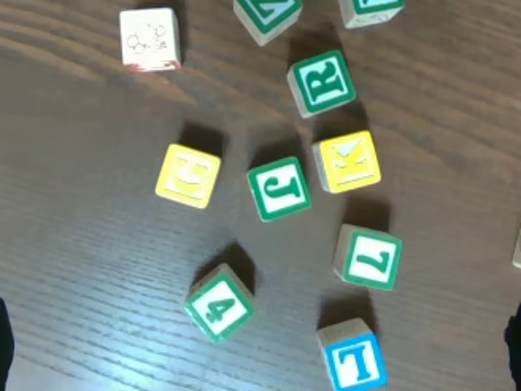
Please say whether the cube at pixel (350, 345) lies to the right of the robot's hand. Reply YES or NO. YES
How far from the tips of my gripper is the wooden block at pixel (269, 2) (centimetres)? 22.9 centimetres
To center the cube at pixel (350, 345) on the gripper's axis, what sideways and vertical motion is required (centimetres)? right 5.3 centimetres / down 15.6 centimetres
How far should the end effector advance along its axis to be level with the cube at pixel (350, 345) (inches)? 5.5 inches
